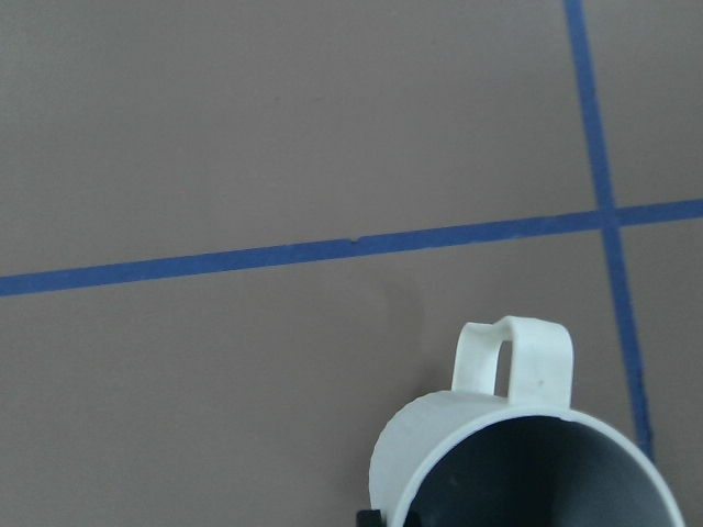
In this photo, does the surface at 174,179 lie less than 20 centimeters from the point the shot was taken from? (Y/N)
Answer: N
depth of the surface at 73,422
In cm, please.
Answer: 25.6 centimeters
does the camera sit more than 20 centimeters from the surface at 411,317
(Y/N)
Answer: Y
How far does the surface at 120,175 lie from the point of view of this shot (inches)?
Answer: 10.4 inches
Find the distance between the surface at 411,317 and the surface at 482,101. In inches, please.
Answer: 4.8 inches
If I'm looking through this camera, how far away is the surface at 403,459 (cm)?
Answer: 17.7 centimeters
